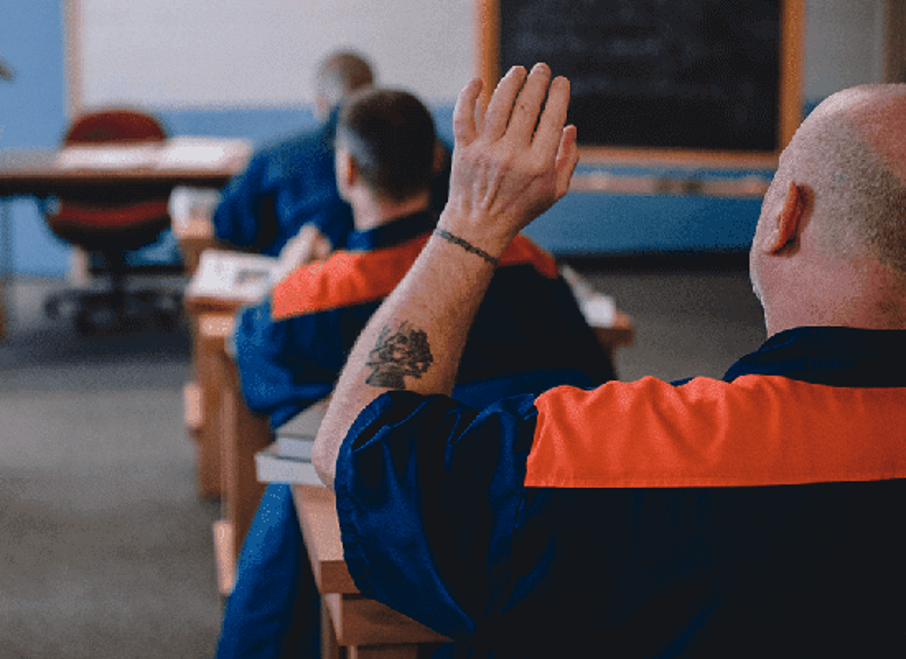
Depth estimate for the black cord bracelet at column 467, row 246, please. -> approximately 56.2 inches
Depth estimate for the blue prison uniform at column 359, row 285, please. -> approximately 82.0 inches
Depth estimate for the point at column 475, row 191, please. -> approximately 55.8 inches
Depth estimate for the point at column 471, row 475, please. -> approximately 51.1 inches
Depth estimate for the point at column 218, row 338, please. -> approximately 104.8 inches
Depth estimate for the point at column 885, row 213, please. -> approximately 50.7 inches
